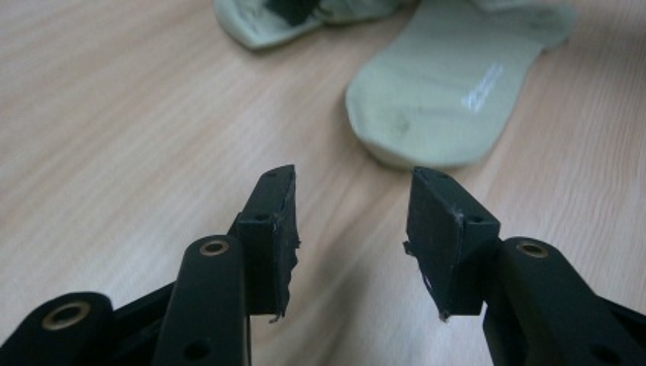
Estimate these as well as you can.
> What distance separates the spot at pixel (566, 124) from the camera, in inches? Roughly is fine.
7 in
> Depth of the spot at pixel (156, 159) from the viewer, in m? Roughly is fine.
0.15 m
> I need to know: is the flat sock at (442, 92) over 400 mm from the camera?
nope
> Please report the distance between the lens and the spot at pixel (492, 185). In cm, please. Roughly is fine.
15 cm
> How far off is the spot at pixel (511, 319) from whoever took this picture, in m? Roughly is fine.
0.07 m
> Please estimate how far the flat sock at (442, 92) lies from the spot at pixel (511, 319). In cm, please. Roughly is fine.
14 cm
